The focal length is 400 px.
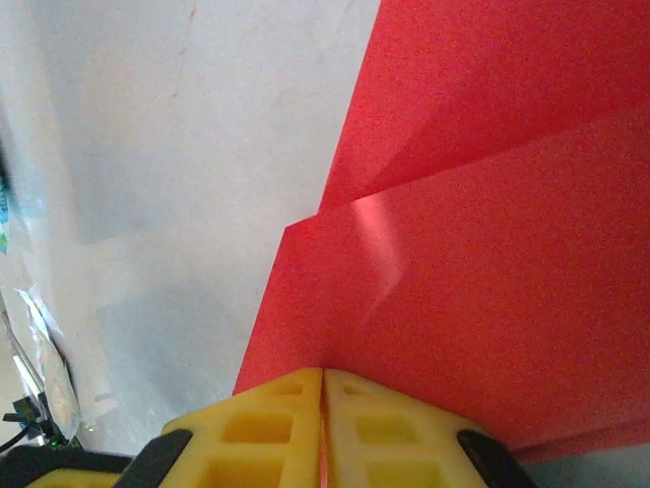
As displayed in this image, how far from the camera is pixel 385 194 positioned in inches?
2.73

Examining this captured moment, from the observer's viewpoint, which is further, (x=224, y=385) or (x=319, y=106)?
(x=224, y=385)

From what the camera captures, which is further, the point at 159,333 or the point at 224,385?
the point at 159,333

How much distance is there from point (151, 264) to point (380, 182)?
0.11m

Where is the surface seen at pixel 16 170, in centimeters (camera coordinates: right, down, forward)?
(-21.3, -5.1, 27.5)

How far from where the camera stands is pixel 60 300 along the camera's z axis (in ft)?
0.94

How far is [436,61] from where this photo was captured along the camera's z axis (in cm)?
5.8

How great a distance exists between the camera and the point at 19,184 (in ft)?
0.92

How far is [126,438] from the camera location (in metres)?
0.25

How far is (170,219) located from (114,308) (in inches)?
3.79

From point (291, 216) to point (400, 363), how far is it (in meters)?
0.04

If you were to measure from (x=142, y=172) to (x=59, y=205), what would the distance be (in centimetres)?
12.2

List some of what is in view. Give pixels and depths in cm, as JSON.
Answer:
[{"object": "creased red paper plane", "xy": [488, 285], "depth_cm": 6.1}]

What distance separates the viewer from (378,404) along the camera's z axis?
7.3cm

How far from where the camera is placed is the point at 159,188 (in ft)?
0.43

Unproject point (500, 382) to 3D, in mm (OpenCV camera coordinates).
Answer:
(28, 22, 62)

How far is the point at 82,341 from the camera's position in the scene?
267mm

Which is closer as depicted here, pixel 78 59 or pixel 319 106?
pixel 319 106
